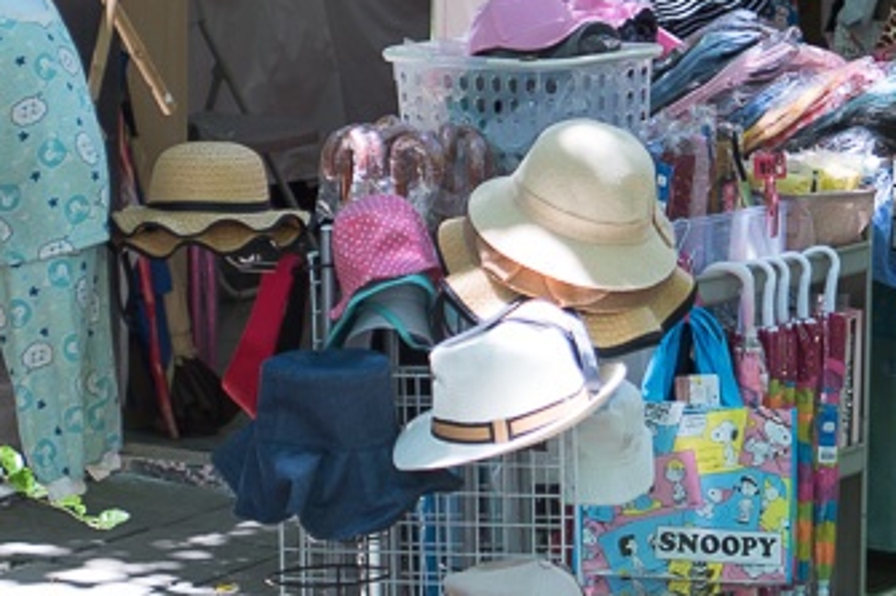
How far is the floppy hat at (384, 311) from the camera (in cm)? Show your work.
Endpoints: (335, 316), (462, 322)
Physical size: about 23.6 cm
Apparent size = sqrt((462 - 335)^2 + (322 - 316)^2) = 127 px
Focal length: about 2920 px
Depth = focal length * physical size / apparent size = 2920 * 23.6 / 127 = 542.6 cm
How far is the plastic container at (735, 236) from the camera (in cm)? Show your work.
Endpoints: (676, 248), (782, 228)
Physical size: about 22.3 cm
Apparent size = sqrt((782 - 676)^2 + (248 - 228)^2) = 108 px
Depth = focal length * physical size / apparent size = 2920 * 22.3 / 108 = 602.9 cm
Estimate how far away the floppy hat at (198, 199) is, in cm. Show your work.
Endpoints: (116, 226), (304, 215)
Physical size: about 37.6 cm
Apparent size = sqrt((304 - 116)^2 + (226 - 215)^2) = 188 px
Depth = focal length * physical size / apparent size = 2920 * 37.6 / 188 = 584.0 cm
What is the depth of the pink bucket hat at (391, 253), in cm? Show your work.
Endpoints: (345, 202), (344, 314)
Physical size: about 21.6 cm
Apparent size = sqrt((345 - 344)^2 + (314 - 202)^2) = 112 px
Depth = focal length * physical size / apparent size = 2920 * 21.6 / 112 = 563.1 cm
